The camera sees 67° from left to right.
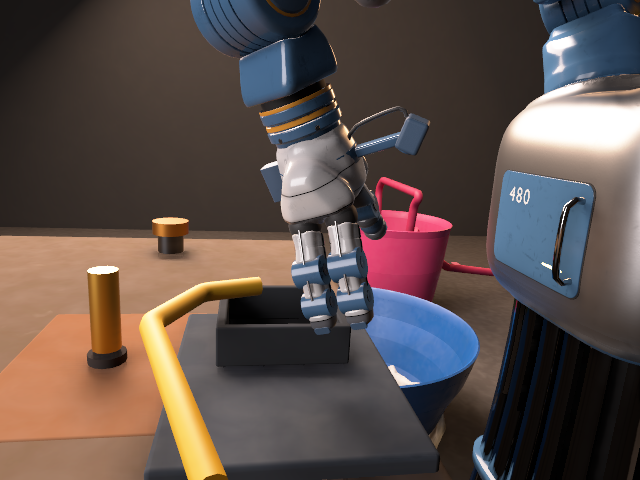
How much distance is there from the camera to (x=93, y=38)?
416.6cm

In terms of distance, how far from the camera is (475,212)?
5089 millimetres

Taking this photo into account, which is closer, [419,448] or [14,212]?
[419,448]

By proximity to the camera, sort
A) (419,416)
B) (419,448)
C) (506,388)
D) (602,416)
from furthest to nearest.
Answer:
(419,416), (506,388), (602,416), (419,448)

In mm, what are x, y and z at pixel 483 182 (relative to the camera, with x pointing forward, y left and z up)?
(5024, -1709, 601)

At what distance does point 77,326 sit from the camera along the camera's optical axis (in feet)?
1.582

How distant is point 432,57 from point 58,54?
338.6cm

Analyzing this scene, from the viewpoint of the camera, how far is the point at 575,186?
523 millimetres

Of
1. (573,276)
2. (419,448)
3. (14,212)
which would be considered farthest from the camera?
(14,212)

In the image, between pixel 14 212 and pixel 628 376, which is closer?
pixel 628 376

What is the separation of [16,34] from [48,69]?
35.3cm

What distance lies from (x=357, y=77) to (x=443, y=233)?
2.535m

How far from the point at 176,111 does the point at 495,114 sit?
10.272 ft

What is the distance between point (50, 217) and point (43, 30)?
1.622 meters

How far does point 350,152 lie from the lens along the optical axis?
363 mm

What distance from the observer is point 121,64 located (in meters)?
4.247

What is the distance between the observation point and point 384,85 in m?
4.638

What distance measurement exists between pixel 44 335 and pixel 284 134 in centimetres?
31.0

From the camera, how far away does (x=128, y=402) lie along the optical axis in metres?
0.358

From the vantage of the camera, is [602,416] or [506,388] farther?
[506,388]

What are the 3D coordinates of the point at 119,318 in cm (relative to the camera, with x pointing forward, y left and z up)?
(41.0, 17.1, -6.7)

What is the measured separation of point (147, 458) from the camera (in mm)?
302

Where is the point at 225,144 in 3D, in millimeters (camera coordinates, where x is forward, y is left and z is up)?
(4539, 892, 902)
